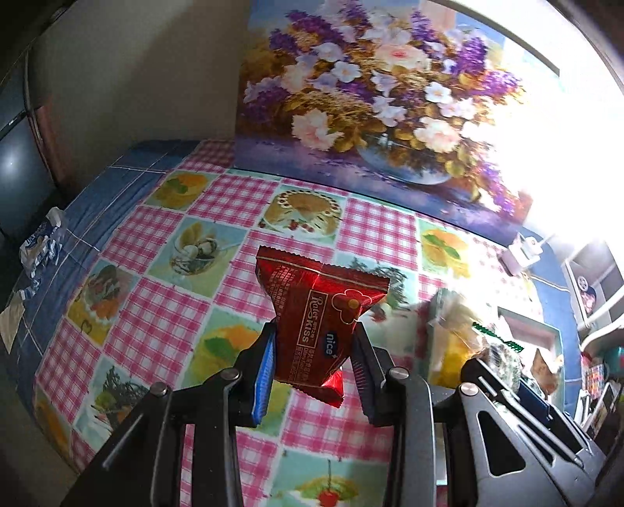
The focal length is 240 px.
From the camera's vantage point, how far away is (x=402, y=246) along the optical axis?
1.128 feet

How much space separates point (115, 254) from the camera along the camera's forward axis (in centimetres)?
29.3

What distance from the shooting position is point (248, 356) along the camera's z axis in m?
0.094

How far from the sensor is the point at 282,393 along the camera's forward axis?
217 millimetres

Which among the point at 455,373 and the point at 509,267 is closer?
the point at 455,373

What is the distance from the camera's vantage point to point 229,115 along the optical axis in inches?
18.01

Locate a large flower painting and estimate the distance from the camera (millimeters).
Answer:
[370, 97], 299 millimeters

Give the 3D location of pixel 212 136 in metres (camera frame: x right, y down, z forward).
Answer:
(-0.247, -0.330, 0.500)

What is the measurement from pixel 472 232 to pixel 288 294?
42.8cm

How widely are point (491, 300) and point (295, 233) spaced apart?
0.327 metres

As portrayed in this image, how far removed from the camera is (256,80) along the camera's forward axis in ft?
1.034

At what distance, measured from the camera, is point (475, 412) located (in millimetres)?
54

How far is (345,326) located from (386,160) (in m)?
0.340

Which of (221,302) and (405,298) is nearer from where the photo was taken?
(221,302)

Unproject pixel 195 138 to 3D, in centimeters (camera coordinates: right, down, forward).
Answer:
(-30.5, -34.0, 51.2)

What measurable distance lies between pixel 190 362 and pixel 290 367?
0.559 feet

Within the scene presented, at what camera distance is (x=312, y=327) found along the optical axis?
4.51 inches

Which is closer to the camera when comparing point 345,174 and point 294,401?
point 294,401
